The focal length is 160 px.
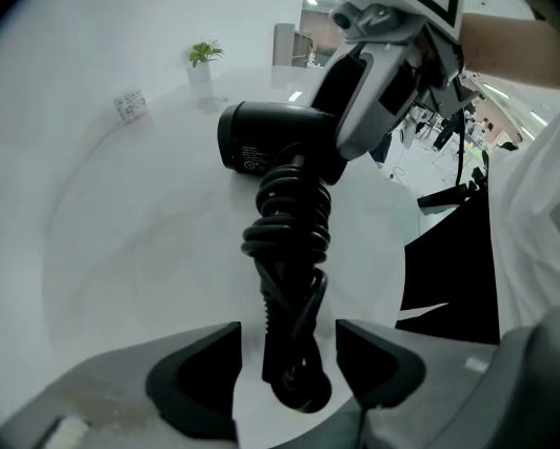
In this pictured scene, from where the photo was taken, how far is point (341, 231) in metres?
0.148

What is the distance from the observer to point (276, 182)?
11.1 cm

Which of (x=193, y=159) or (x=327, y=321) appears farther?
(x=193, y=159)

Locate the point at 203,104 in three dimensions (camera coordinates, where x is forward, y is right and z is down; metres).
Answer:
(0.305, -0.174, -0.278)

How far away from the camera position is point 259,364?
87mm

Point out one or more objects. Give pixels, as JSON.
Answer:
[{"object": "black cord", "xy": [285, 230]}]

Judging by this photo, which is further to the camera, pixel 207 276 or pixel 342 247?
pixel 342 247

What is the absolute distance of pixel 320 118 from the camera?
117 mm

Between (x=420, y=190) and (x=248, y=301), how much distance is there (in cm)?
202.3

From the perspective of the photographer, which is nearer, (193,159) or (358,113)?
(358,113)

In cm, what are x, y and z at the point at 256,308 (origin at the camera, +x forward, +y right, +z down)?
(10.8, -1.8, 6.2)

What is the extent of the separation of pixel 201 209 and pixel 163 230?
4.3 cm

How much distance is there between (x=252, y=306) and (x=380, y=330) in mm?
89

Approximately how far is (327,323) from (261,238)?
0.269ft

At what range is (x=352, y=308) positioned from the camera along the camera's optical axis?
11.1 centimetres

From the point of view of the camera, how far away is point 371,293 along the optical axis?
0.117 meters

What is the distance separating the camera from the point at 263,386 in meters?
0.079

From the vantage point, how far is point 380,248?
0.464 feet
